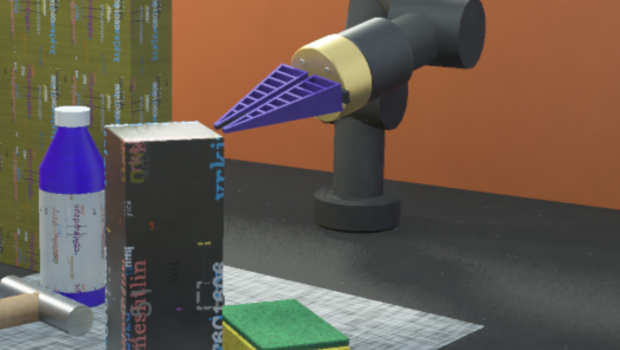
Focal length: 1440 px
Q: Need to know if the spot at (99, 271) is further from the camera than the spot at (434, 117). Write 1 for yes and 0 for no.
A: 0
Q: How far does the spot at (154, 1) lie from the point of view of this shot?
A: 1.26 m.
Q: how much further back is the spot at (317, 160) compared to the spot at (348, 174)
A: 0.31 m.
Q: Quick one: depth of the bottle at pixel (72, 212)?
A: 1.23 m.
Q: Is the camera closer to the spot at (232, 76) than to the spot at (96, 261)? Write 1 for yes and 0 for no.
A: 0
